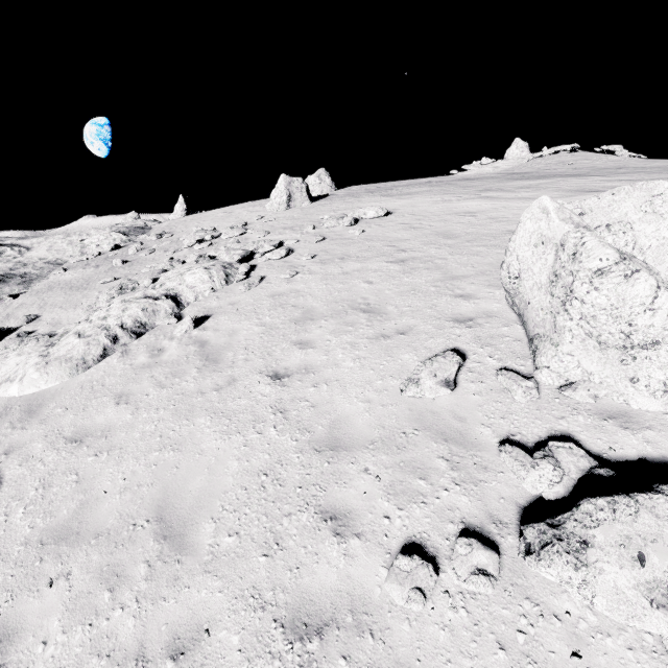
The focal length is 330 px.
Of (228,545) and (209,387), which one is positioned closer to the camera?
(228,545)

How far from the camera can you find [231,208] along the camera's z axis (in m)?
32.8

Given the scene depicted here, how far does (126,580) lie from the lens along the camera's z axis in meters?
4.24

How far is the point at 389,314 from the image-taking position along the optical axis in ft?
27.2

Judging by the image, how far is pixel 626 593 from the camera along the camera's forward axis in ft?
9.64

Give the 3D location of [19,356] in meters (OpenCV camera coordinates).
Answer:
(-9.27, 0.66, 9.84)

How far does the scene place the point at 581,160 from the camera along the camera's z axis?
32250mm

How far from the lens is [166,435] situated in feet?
20.5

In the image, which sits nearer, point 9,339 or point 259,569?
point 259,569

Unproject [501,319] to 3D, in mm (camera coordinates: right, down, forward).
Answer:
(3636, -306, 7250)

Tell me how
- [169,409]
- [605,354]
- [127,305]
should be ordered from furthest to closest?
[127,305] → [169,409] → [605,354]

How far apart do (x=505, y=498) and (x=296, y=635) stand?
285 cm

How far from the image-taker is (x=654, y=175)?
16.9m

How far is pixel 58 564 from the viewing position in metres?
4.59

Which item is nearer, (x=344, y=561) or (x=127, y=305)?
(x=344, y=561)

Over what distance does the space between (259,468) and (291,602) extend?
1909mm

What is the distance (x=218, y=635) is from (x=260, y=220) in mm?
21590

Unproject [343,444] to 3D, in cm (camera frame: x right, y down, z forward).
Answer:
(16, 176, 533)

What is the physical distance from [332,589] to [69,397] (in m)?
7.64

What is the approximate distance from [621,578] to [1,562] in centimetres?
761

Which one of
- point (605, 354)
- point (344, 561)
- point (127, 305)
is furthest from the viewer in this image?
point (127, 305)

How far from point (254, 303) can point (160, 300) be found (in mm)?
3202

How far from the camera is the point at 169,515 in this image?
4.88 m
